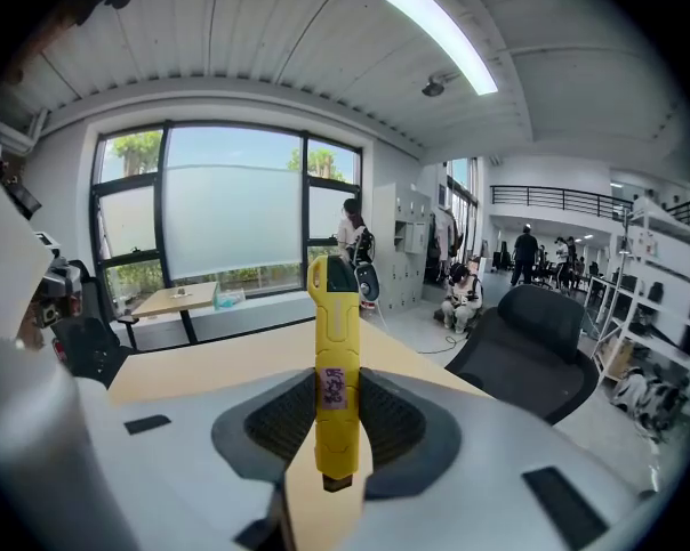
Okay, how far behind point (339,389) does point (264,197) sit? Round it. 6 feet.
point (392,322) vs point (229,304), which is further away Point (392,322).
Compute the depth of point (299,188) in camera coordinates. Round it. 7 feet.
Please report the distance between the lens and point (409,173). Round it. 9 feet.
Roughly how far is point (409,173) from point (277,294) in the actual scene? Round it. 10 feet.
Tell me the distance from the viewpoint to point (277,294). Round it. 7 feet.
If you stretched a string from point (229,304) straight to point (339,389), how long would it be? Round it. 7 feet.
